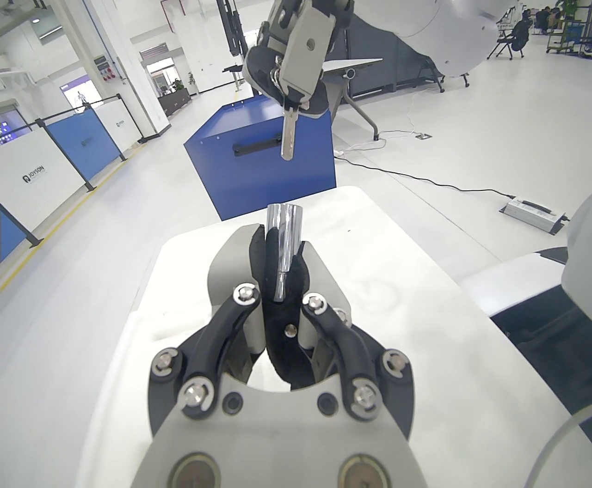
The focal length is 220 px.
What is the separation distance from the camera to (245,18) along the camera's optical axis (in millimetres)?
4645

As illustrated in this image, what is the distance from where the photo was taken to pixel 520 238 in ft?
3.55

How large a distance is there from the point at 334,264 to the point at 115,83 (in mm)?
6328

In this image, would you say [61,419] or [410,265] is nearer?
[410,265]

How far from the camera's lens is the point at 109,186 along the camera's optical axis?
11.032 feet

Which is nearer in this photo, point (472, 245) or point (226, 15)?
point (472, 245)

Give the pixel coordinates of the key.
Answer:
(289, 134)

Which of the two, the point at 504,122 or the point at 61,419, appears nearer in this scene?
the point at 61,419

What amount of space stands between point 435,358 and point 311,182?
54.3 centimetres

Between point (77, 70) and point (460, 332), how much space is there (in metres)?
6.97

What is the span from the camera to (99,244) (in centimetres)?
206.4

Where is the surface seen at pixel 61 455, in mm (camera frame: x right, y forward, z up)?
(-943, 796, -884)

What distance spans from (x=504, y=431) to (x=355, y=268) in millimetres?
283

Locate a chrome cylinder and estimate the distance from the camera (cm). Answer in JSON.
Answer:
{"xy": [283, 245], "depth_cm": 11.0}

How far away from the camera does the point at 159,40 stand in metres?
5.16

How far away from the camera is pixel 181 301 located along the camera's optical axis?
457 millimetres

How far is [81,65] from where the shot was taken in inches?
154.08

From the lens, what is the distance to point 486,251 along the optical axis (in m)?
1.08

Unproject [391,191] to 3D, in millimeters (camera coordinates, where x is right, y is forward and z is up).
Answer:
(818, 1655, 432)
